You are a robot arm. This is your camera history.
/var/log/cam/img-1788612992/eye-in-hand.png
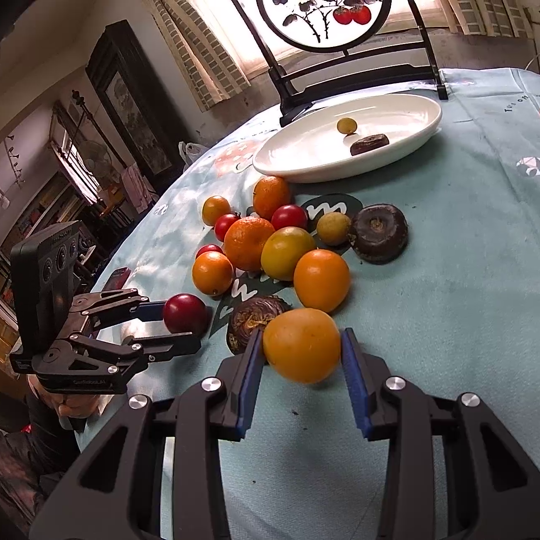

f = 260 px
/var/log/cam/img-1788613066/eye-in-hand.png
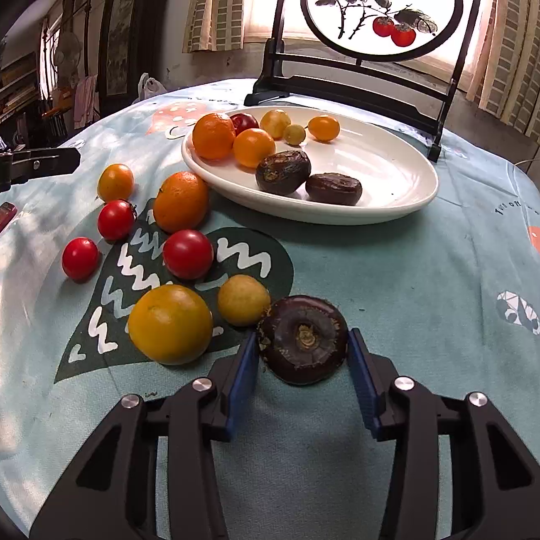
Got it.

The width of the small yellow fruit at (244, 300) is 2.6cm.
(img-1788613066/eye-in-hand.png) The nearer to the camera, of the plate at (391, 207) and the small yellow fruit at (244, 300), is the small yellow fruit.
